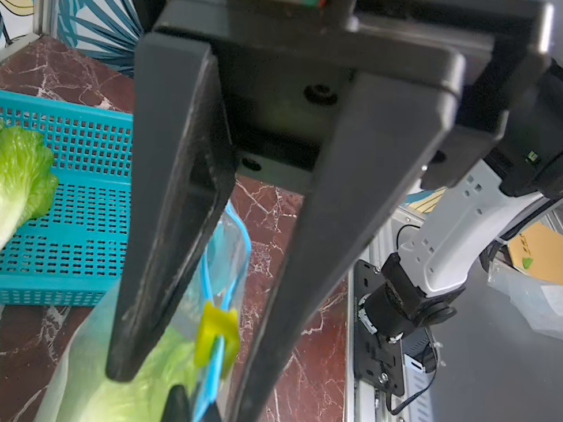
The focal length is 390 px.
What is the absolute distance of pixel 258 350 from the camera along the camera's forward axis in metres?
0.089

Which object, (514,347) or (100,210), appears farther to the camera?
(514,347)

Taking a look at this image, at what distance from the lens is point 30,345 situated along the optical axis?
38.2cm

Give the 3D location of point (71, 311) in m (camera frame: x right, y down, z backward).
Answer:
(-0.251, 0.113, -0.425)

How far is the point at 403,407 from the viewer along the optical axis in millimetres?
588

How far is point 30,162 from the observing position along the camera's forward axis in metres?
0.418

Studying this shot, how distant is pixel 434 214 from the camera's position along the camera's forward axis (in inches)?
19.53

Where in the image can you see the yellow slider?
[212, 329]

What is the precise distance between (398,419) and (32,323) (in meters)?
0.481

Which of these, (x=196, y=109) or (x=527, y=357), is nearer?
(x=196, y=109)

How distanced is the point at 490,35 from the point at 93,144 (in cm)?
52.1

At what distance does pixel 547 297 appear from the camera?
886mm

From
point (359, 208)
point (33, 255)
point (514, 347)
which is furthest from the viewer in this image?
point (514, 347)

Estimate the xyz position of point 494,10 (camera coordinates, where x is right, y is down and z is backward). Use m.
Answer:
(0.045, -0.042, -0.096)

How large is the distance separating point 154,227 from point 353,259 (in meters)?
0.046

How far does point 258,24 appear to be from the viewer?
0.095 meters

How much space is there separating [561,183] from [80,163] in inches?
20.83

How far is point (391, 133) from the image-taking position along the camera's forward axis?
0.089 metres
